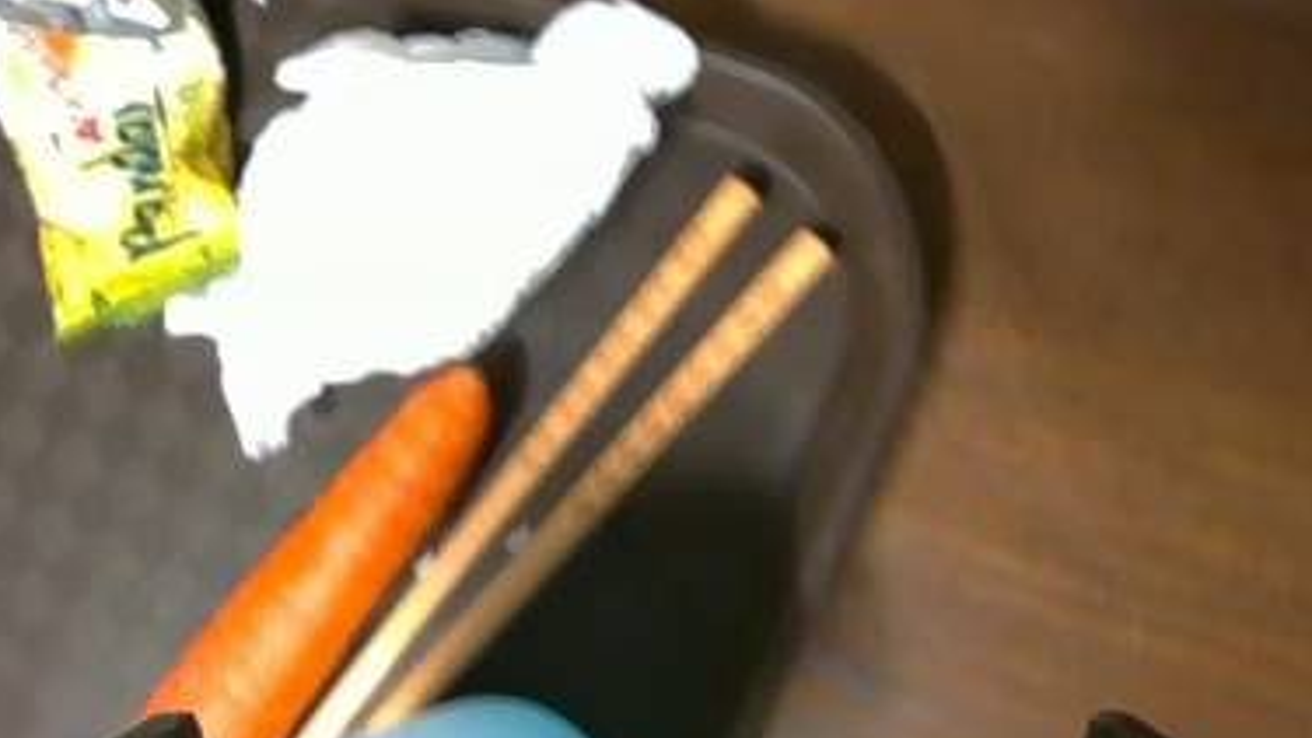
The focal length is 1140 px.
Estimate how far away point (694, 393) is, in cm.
22.4
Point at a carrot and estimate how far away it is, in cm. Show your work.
Pixel: (257, 662)
Opposite edges: (292, 531), (379, 596)
Size in the image = sqrt((379 - 292)^2 + (596 - 531)^2) = 109 px
Physical size ≈ 2.2 cm
Distance from the camera = focal length * physical size / size in the image = 1140 * 2.2 / 109 = 23.0 cm
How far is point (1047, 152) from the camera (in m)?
0.218
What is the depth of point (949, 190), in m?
0.222
